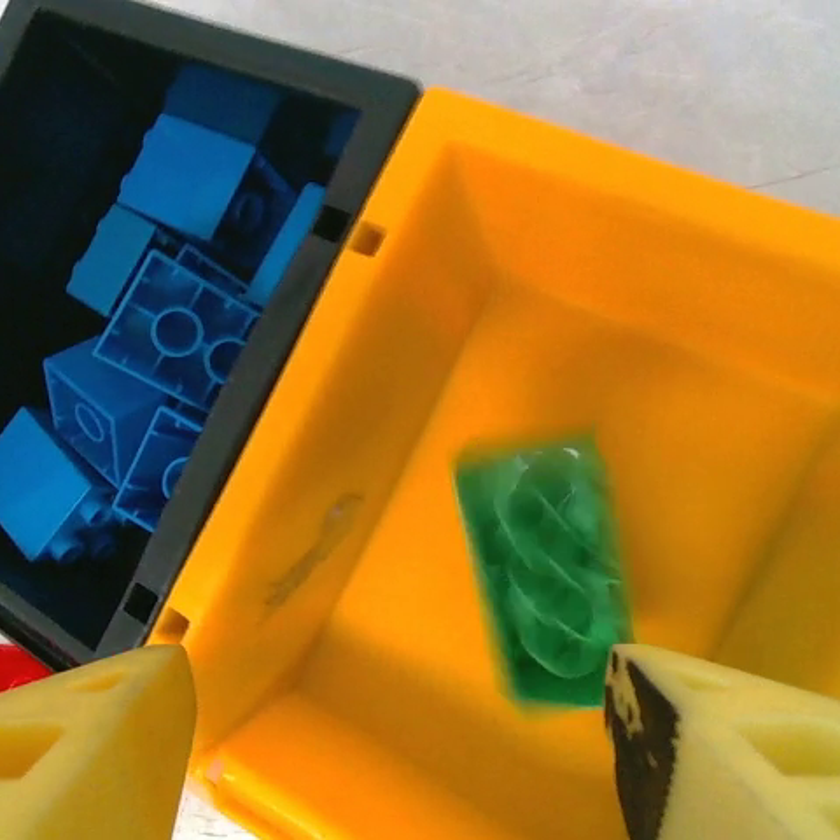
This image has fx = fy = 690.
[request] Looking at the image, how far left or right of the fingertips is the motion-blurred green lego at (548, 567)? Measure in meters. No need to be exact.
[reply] right 0.04
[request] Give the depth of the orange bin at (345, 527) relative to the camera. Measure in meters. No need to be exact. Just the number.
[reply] 0.18
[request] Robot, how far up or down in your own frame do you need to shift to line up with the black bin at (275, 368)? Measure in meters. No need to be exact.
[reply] up 0.02
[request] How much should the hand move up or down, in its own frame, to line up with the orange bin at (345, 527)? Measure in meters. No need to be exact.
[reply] down 0.03
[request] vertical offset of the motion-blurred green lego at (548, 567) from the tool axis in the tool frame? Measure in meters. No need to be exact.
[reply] down 0.03
